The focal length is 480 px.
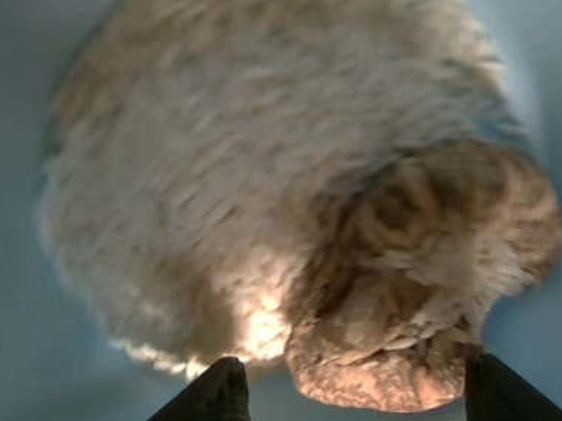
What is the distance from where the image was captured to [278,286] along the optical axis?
0.112m

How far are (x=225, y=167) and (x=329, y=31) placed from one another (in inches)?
1.39

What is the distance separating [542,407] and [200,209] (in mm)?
76

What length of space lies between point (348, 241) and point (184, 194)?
0.037 meters

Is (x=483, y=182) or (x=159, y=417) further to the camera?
(x=483, y=182)

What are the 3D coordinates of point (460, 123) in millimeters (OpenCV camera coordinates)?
(38, -19, 97)

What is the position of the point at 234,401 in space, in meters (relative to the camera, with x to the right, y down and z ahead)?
(-0.008, 0.035, 0.089)

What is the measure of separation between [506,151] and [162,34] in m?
0.074

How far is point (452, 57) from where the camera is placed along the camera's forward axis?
0.305 ft

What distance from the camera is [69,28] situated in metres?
0.097

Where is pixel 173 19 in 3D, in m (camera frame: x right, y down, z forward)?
(-0.020, -0.036, 0.094)

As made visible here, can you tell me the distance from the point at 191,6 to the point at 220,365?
0.067 metres

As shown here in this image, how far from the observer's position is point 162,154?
0.104 meters

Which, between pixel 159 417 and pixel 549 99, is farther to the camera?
pixel 549 99

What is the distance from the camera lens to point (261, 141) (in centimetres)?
10.2

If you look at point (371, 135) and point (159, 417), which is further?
point (371, 135)

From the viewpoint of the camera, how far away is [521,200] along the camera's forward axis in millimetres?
95

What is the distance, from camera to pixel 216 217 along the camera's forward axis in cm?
10.9

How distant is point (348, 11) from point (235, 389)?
0.246 ft

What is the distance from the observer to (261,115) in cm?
10.0

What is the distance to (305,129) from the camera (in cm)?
10.1
